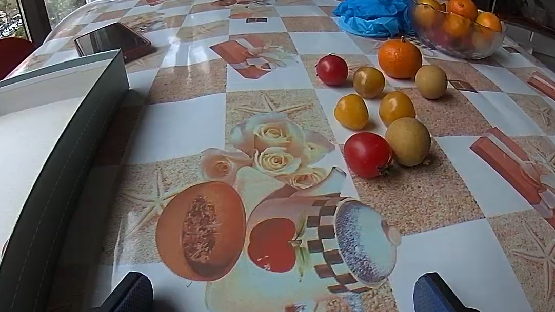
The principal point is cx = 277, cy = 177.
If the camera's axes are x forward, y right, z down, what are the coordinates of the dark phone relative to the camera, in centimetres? (31.8, -20.5, -18.2)
